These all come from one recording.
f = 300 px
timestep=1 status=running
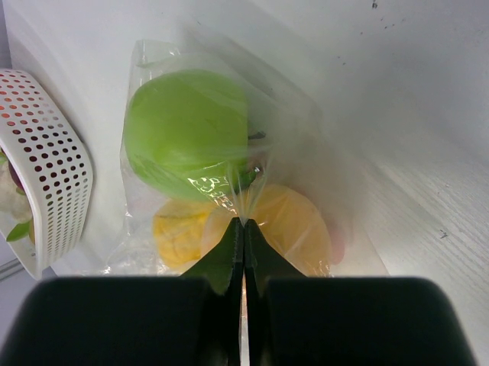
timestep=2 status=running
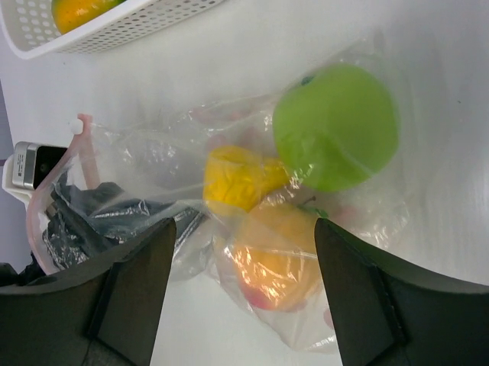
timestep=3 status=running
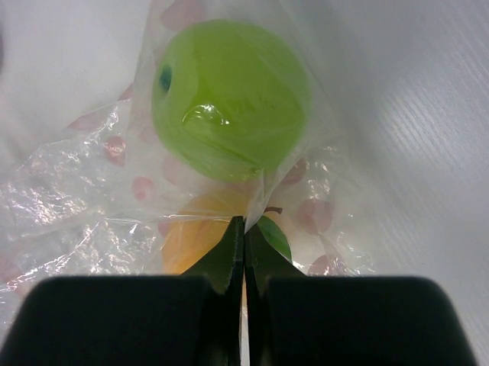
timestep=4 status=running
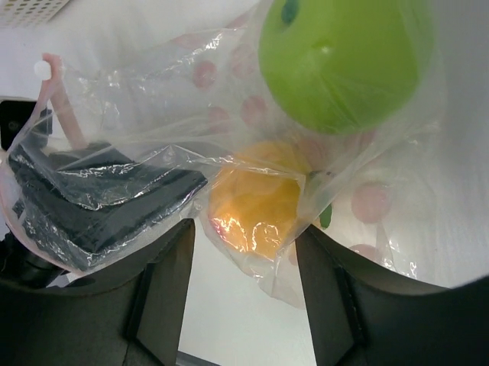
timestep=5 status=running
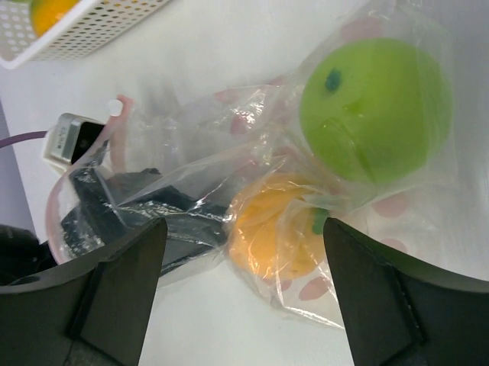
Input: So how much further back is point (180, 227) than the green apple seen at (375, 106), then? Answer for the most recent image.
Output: 46 mm
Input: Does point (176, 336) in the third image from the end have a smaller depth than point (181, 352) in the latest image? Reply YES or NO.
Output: YES
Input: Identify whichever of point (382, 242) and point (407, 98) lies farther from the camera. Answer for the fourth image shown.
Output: point (382, 242)
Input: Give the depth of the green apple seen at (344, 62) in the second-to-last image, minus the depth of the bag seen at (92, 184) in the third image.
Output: -123 mm
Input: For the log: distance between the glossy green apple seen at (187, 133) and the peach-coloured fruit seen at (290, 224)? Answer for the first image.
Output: 79 mm
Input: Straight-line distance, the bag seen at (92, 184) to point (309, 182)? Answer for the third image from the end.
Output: 211 mm
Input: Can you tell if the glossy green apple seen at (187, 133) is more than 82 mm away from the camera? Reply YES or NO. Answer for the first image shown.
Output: YES
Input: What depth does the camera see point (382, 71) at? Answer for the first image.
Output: 146 mm
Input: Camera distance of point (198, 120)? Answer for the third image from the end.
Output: 155 mm
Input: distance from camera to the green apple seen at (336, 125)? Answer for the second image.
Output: 201 mm
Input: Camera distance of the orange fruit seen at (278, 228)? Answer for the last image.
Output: 200 mm
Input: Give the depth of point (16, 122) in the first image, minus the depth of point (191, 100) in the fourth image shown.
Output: 54 mm
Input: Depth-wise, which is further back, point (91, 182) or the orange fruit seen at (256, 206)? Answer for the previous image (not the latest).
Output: point (91, 182)
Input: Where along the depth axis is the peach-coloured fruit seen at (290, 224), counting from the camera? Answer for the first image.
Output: 178 mm
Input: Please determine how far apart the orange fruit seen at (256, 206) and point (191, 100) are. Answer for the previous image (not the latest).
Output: 145 mm
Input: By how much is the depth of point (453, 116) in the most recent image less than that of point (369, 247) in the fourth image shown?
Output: 33 mm
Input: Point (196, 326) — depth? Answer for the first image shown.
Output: 34 mm
